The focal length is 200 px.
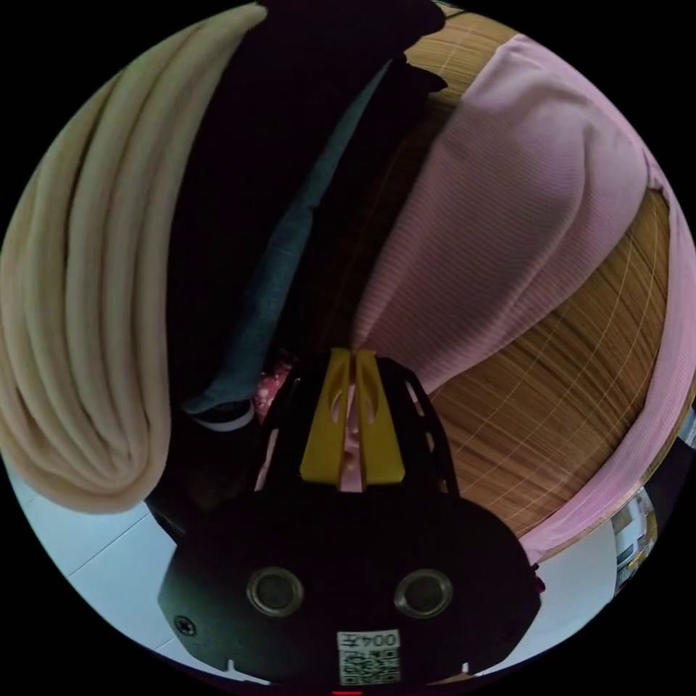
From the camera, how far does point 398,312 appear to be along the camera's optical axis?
181 millimetres

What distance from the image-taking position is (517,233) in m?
0.116

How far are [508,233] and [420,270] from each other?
0.282 ft

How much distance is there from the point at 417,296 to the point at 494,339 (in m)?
0.079

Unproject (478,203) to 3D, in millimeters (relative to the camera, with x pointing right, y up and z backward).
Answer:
(106, 127, -122)

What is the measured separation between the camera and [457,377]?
0.178 metres

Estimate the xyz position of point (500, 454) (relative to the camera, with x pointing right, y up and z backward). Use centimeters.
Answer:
(16.9, -11.1, -17.9)

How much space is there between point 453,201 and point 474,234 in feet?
0.113

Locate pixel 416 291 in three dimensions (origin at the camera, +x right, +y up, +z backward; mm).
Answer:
(58, 56, -169)

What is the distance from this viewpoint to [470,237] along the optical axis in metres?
0.137

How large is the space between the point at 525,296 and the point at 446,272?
0.238 ft

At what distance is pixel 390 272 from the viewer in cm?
16.3

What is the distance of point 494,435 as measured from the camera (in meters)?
0.177

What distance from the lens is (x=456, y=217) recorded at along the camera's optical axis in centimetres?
13.7

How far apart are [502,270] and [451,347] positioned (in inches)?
3.23

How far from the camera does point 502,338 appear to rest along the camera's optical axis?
150 millimetres

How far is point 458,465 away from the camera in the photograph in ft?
0.665

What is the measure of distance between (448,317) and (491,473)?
19.6 centimetres
